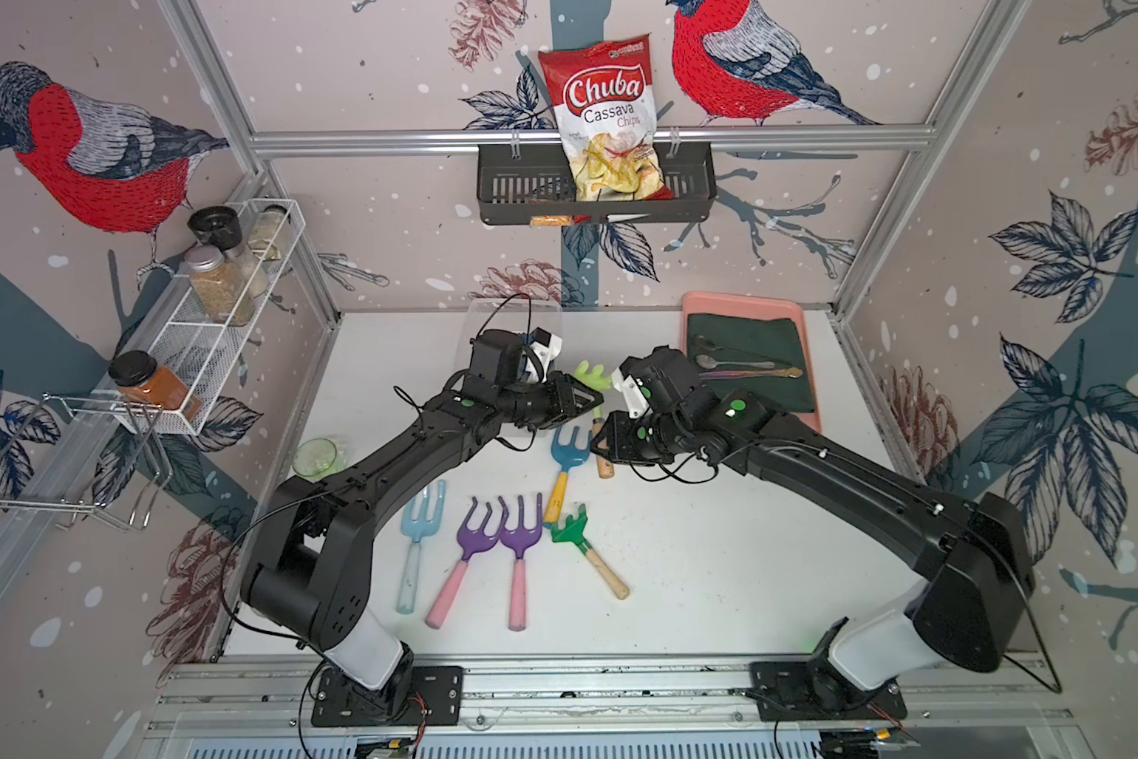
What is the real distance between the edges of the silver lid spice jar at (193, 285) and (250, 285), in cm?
6.8
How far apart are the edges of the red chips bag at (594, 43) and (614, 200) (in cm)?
23.8
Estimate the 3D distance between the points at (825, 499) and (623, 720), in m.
0.46
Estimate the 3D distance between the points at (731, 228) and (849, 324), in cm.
38.9
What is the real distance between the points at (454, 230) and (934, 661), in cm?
100.7
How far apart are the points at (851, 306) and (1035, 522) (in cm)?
58.1
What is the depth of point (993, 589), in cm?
42.1
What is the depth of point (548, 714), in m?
0.73
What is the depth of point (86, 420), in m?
0.62
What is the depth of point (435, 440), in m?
0.58
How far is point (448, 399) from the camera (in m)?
0.66
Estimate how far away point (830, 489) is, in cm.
49.3
